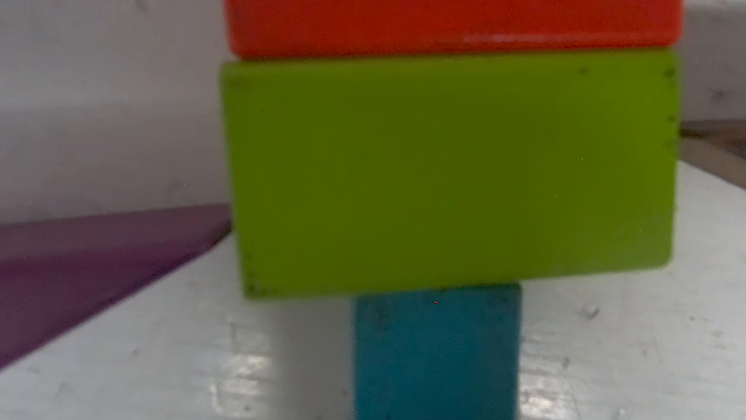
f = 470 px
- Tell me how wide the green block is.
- 2.9 centimeters.
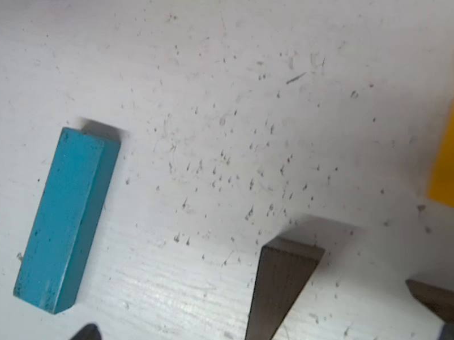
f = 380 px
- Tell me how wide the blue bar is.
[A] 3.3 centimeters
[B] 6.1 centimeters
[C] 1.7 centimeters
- A
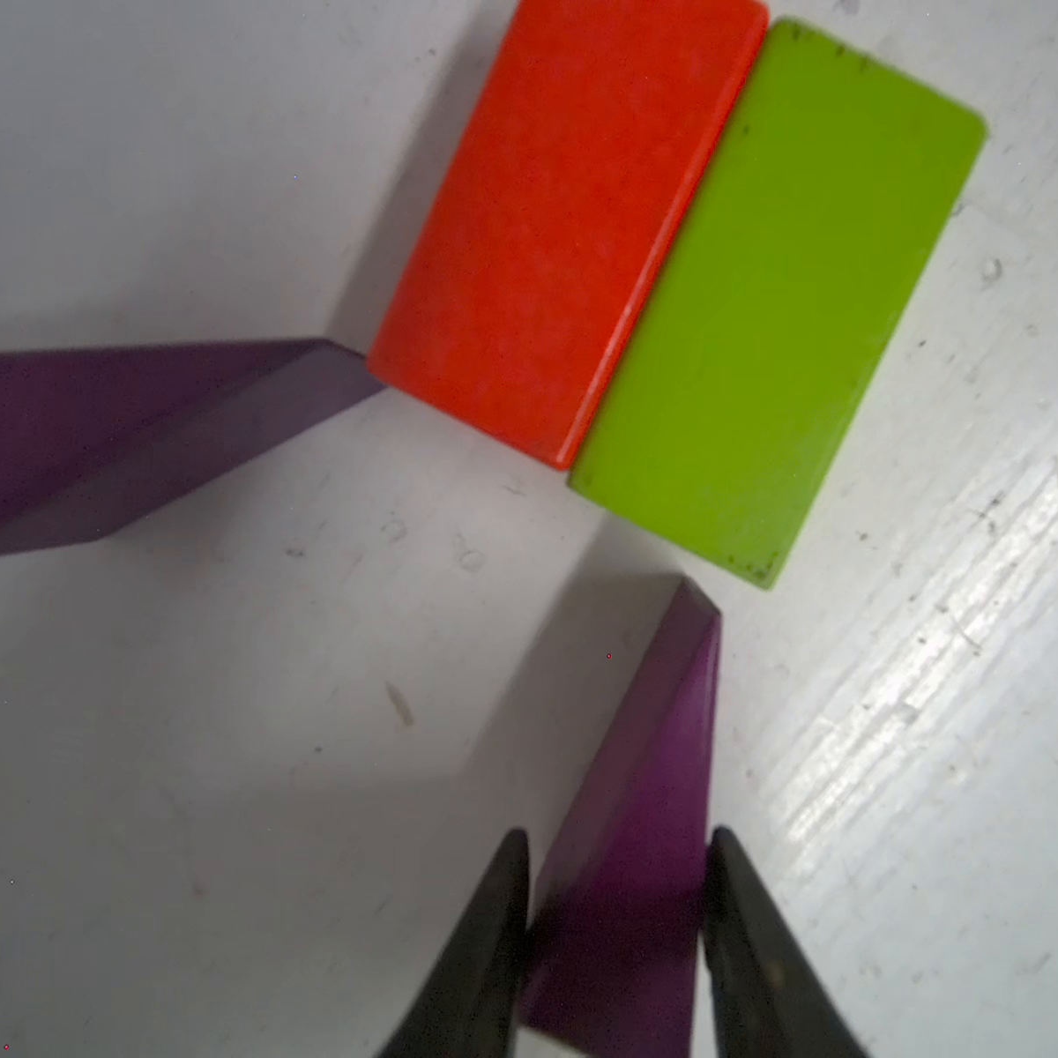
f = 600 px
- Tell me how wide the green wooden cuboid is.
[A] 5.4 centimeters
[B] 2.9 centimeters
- B
